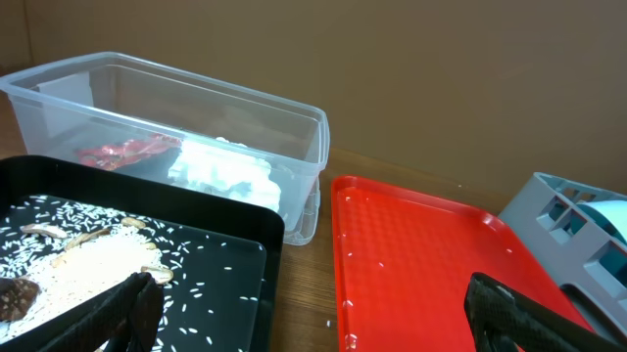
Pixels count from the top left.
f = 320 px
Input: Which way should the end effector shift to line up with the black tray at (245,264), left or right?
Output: left
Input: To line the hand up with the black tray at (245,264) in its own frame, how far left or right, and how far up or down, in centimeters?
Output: 6.8 to the left / 14.4 down
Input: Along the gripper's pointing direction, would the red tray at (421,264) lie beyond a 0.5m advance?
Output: No
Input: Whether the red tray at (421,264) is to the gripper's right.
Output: Yes
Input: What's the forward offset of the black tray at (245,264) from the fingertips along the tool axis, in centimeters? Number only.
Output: 17.4
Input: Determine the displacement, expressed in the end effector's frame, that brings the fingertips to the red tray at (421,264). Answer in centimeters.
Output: 13.1 to the right / 19.4 down / 23.0 forward
